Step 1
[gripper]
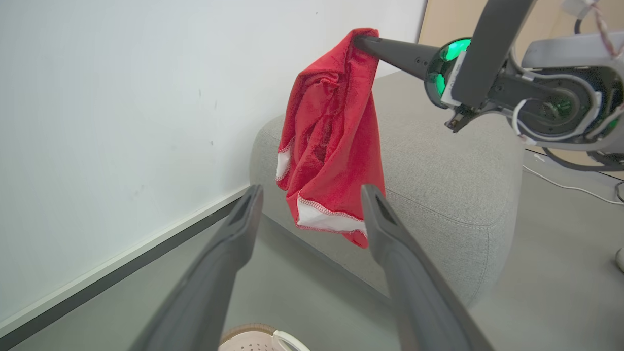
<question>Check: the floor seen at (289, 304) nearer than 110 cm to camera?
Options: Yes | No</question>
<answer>Yes</answer>
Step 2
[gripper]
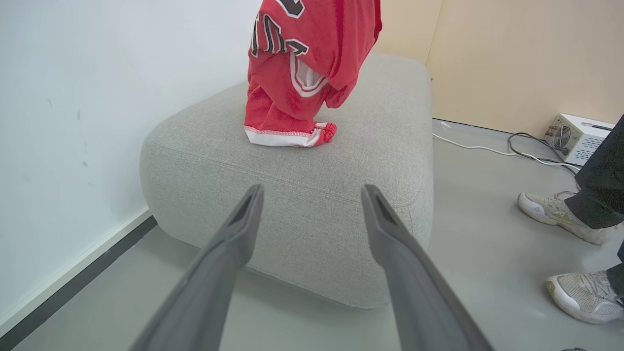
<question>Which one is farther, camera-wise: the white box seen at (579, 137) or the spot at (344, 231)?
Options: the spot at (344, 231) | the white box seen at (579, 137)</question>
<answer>the white box seen at (579, 137)</answer>
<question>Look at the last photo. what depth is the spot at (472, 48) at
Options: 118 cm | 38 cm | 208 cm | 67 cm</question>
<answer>118 cm</answer>
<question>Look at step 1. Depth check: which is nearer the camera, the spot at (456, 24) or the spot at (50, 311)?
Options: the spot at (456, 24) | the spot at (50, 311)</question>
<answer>the spot at (50, 311)</answer>
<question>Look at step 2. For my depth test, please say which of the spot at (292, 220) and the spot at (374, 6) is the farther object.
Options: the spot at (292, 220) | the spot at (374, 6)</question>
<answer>the spot at (292, 220)</answer>
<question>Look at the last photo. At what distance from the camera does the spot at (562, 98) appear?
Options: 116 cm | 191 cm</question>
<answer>116 cm</answer>
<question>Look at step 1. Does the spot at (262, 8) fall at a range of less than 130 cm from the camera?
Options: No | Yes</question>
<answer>Yes</answer>
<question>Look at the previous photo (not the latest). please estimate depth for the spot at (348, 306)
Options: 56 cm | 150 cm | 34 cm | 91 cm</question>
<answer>56 cm</answer>
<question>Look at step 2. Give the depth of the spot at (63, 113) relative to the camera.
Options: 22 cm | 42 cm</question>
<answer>42 cm</answer>
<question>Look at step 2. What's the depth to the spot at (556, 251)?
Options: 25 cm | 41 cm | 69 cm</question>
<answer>69 cm</answer>
